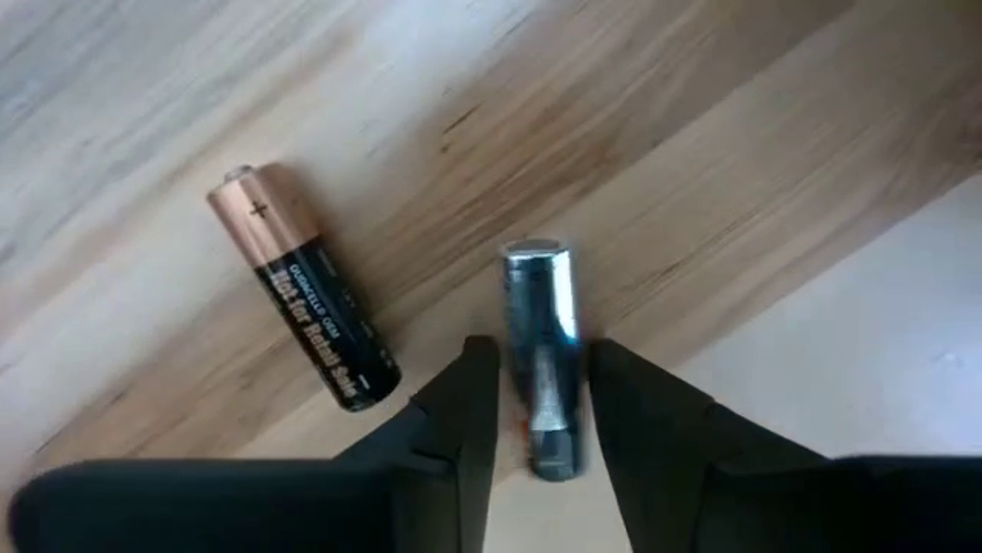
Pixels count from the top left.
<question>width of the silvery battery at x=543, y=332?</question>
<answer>1.4 cm</answer>
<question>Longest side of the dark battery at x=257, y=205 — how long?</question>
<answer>4.8 cm</answer>
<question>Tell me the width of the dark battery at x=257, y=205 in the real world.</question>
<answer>1.2 cm</answer>
